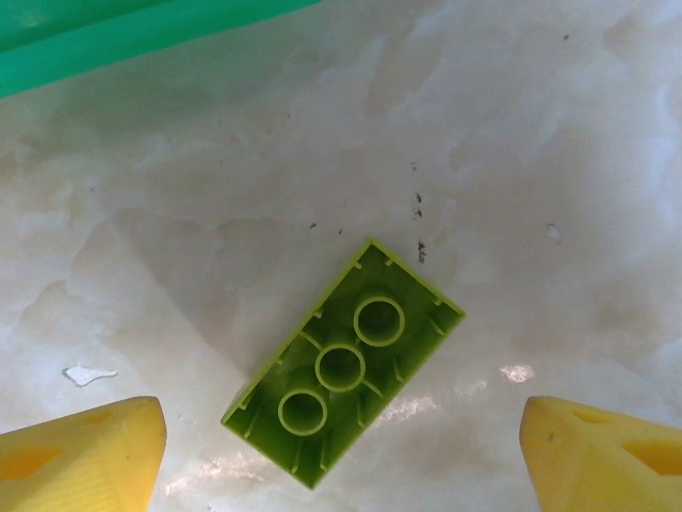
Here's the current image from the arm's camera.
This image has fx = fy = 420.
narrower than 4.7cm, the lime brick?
Yes
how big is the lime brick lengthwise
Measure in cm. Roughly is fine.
6cm
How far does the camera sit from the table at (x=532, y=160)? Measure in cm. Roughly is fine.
12cm
